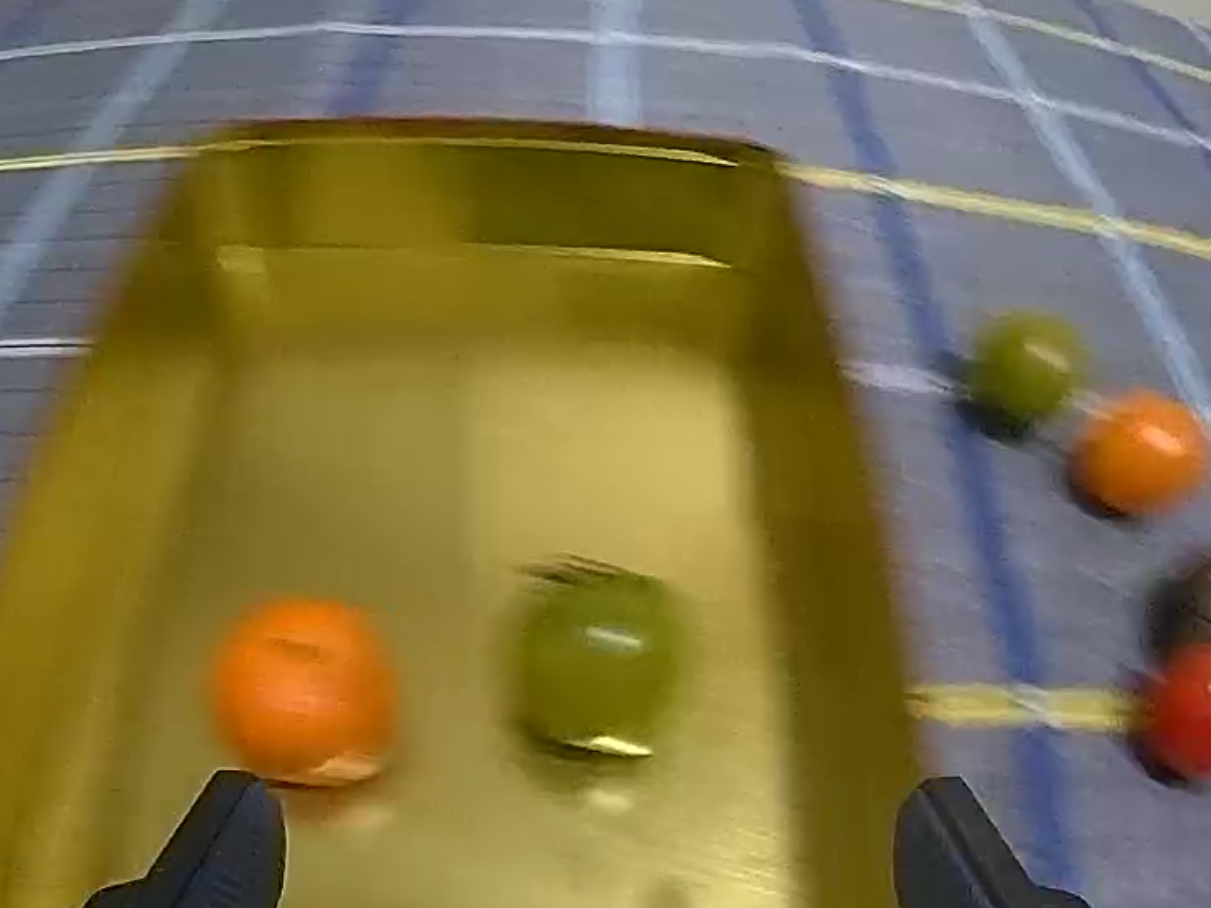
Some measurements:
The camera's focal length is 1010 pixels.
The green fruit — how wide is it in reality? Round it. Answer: Somewhere near 3 cm.
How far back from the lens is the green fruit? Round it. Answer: Depth: 19 cm.
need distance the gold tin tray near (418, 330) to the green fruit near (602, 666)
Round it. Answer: My estimate is 14 cm.
